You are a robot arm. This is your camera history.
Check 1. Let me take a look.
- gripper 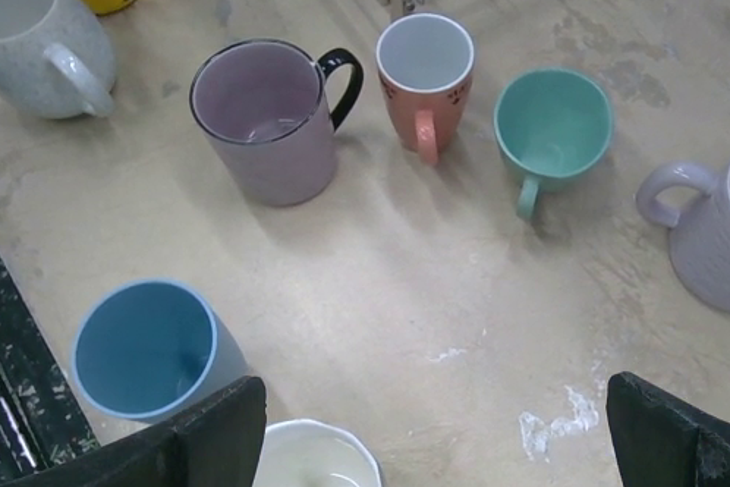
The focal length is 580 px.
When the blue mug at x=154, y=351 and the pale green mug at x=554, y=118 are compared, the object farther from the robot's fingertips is the pale green mug.
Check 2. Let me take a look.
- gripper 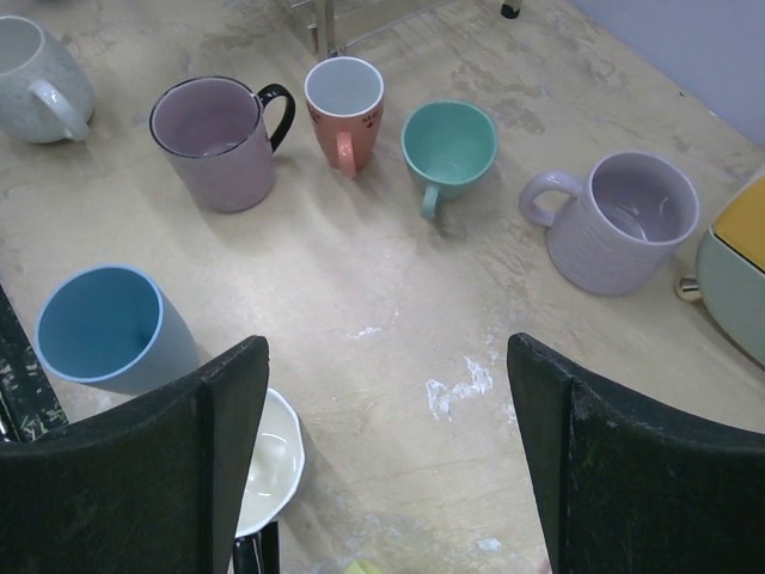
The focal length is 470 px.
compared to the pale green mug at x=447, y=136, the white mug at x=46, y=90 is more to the left in this shot.
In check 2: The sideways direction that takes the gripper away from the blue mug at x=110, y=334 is right.
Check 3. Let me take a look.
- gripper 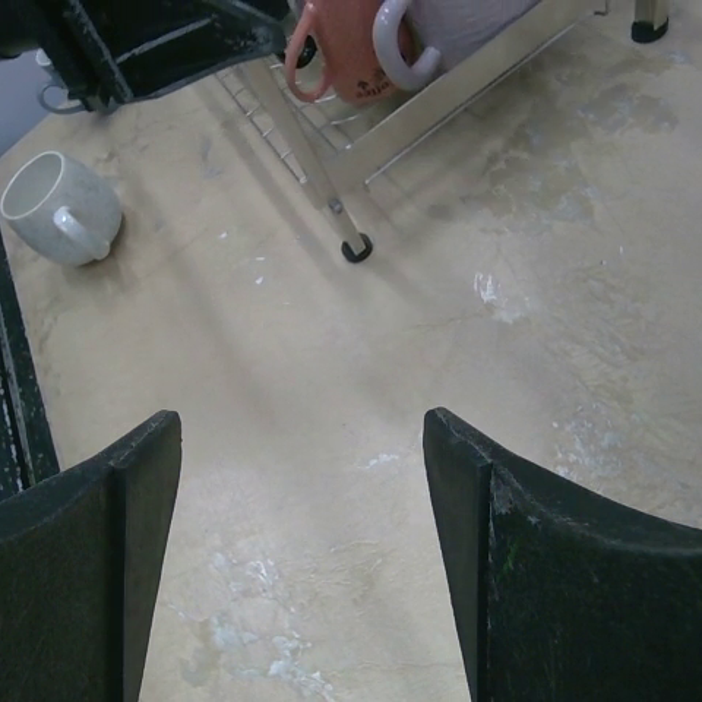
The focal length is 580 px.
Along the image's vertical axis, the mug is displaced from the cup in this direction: down.
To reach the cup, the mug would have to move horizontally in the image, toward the right.
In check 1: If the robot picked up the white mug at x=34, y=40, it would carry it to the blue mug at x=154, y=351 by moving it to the right in the frame.
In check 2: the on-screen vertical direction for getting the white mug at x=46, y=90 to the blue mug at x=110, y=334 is down
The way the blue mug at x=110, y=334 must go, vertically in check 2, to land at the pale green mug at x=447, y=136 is up.
